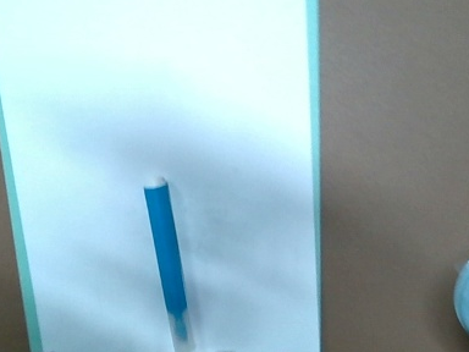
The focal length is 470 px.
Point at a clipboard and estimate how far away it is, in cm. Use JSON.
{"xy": [147, 65], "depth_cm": 31.7}
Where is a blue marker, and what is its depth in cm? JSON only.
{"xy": [158, 194], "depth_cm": 31.9}
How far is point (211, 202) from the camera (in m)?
0.33
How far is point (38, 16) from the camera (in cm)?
31.4
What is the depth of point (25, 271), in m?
0.35
